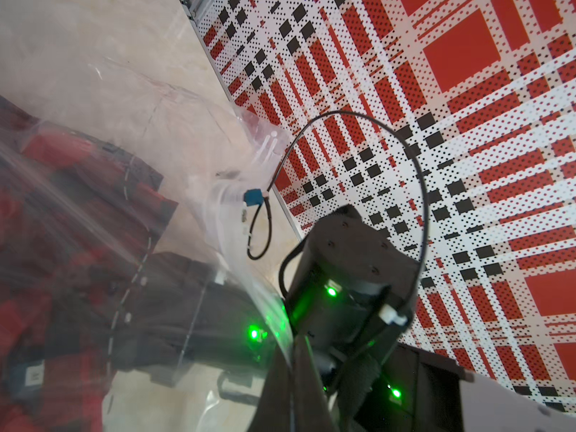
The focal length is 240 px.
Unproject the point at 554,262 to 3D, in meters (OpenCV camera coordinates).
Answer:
(0.395, 0.065, 0.355)

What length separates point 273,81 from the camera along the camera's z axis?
0.48 meters

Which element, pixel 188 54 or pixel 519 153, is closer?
pixel 519 153

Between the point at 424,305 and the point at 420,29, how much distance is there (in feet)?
1.46

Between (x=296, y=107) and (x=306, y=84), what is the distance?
4.3cm

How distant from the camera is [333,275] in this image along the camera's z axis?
122mm

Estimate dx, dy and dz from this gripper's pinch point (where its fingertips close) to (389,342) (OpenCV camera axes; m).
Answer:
(0.054, 0.014, 0.035)

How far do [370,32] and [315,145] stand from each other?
0.618ft

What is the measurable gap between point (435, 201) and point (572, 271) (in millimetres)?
200

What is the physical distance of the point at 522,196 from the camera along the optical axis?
350mm

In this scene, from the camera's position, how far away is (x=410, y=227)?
44.2 centimetres

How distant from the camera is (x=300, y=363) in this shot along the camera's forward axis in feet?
0.26

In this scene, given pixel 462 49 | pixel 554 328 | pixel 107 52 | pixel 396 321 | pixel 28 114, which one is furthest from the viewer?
pixel 554 328

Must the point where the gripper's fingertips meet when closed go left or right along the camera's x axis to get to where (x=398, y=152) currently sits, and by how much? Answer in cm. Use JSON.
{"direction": "right", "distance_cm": 18.9}

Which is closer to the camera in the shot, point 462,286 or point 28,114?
point 28,114

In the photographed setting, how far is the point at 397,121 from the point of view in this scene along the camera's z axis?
398mm

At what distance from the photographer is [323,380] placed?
0.504 feet

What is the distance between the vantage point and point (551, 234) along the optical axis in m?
0.35

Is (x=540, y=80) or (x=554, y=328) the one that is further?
(x=554, y=328)

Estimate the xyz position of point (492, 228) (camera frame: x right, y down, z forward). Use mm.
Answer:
(324, 18, 381)

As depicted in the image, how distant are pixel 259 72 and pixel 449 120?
35.3 centimetres

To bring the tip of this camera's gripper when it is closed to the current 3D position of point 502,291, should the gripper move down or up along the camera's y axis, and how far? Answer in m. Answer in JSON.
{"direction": "down", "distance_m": 0.068}

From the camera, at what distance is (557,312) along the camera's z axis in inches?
14.68

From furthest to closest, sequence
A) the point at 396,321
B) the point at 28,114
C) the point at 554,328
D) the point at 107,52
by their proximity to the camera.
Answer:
the point at 554,328, the point at 107,52, the point at 28,114, the point at 396,321

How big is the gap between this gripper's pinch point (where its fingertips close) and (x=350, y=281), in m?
0.04

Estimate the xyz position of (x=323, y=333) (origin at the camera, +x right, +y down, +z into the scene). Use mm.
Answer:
(20, 62, 138)
